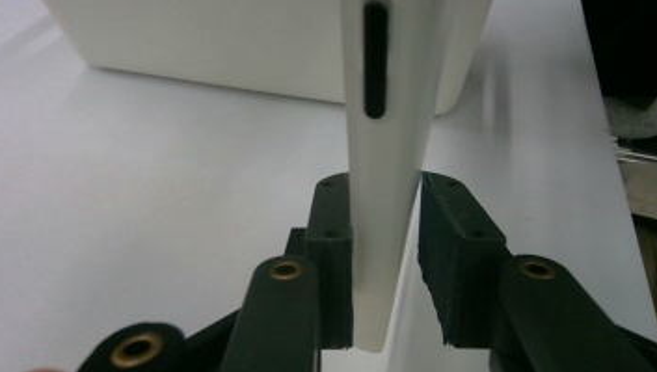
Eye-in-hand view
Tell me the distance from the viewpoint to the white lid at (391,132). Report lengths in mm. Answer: 65 millimetres.
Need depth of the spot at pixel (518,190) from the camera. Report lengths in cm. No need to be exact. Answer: 22 centimetres.
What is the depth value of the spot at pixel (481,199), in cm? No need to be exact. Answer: 22 centimetres.
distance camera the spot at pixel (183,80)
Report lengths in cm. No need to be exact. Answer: 29 centimetres.
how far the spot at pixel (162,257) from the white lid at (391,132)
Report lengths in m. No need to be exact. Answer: 0.17 metres.
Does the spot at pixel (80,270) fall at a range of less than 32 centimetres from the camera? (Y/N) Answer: Y.
